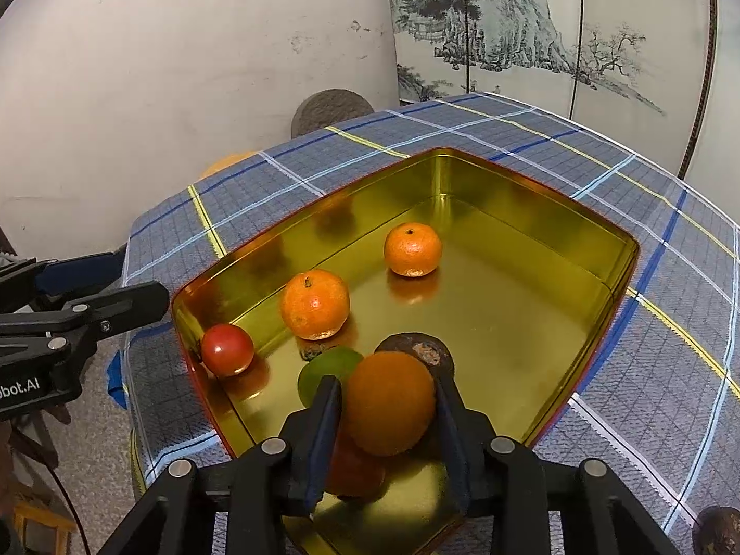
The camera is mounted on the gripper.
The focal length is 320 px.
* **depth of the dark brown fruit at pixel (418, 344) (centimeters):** 15.2
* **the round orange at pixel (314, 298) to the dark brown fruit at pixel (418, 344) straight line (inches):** 2.4
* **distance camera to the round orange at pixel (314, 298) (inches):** 6.6
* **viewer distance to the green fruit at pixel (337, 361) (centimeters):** 13.9
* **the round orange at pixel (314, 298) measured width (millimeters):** 39
